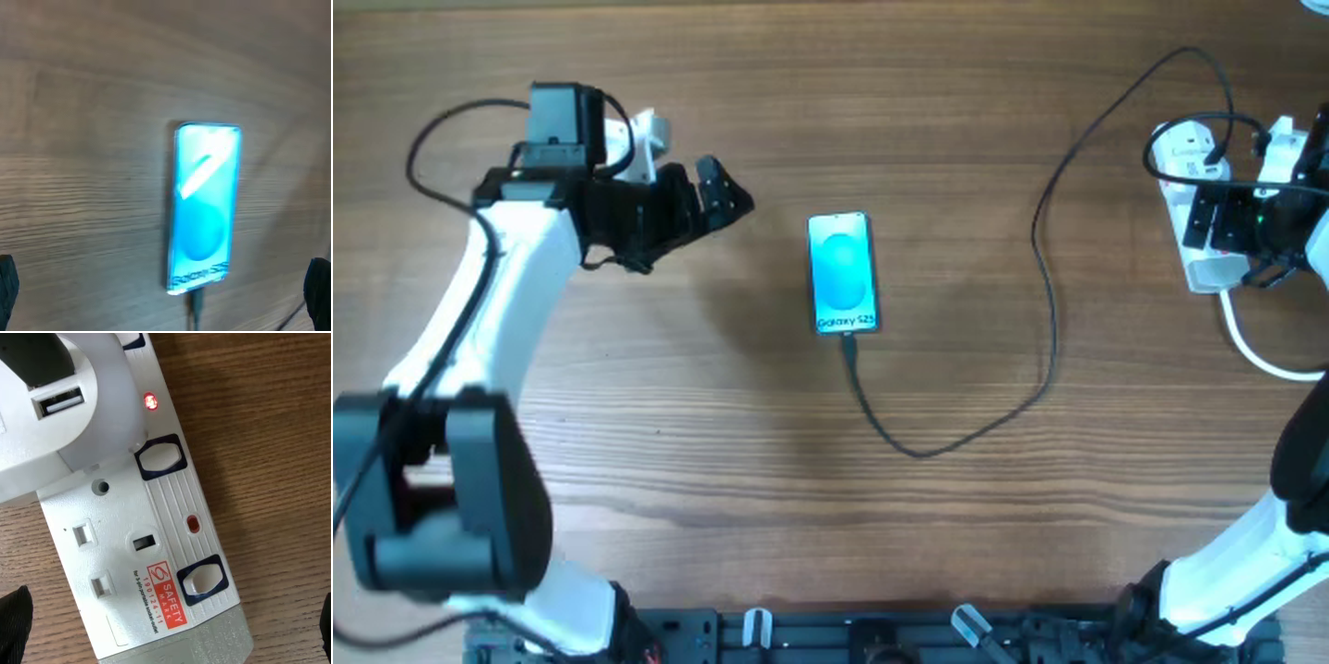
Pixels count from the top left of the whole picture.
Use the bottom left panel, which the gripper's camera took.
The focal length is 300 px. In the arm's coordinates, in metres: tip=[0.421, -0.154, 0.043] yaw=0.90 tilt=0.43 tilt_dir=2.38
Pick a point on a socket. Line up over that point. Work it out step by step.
Socket: pixel (151, 563)
Where the gripper would land: (174, 581)
Gap right in the image ~ -0.010 m
Gap up in the image ~ 0.008 m
Image right, in the arm's axes = (cos(yaw), sin(yaw)) = (cos(0.90), sin(0.90)) = (0.622, 0.783)
Image up, in the arm's axes = (-sin(yaw), cos(yaw)) = (-0.783, 0.622)
Move = gap right * image right + gap up * image up = -0.010 * (0.622, 0.783) + 0.008 * (-0.783, 0.622) = (-0.012, -0.003) m
Target = tip + move = (0.421, -0.154) + (-0.012, -0.003) = (0.409, -0.157) m
Distance to move = sqrt((-0.012)**2 + (-0.003)**2) = 0.012 m
Lined up before moving (within 0.02 m)? 0.012 < 0.02, so yes
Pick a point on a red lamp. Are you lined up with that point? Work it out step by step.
Red lamp: pixel (150, 401)
Where the gripper would land: (174, 581)
Gap right in the image ~ -0.010 m
Gap up in the image ~ 0.072 m
Image right, in the arm's axes = (cos(yaw), sin(yaw)) = (cos(0.90), sin(0.90)) = (0.622, 0.783)
Image up, in the arm's axes = (-sin(yaw), cos(yaw)) = (-0.783, 0.622)
Move = gap right * image right + gap up * image up = -0.010 * (0.622, 0.783) + 0.072 * (-0.783, 0.622) = (-0.063, 0.037) m
Target = tip + move = (0.421, -0.154) + (-0.063, 0.037) = (0.358, -0.117) m
Distance to move = sqrt((-0.063)**2 + 0.037**2) = 0.073 m
Lined up (within 0.02 m)? 0.073 >= 0.02, so no
